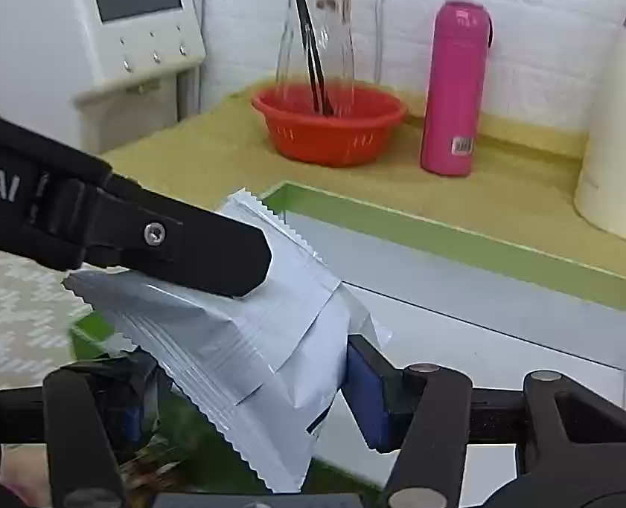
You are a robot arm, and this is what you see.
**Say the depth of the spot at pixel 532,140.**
25.3 inches

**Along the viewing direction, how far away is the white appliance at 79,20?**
24.1 inches

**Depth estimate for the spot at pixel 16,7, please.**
25.8 inches

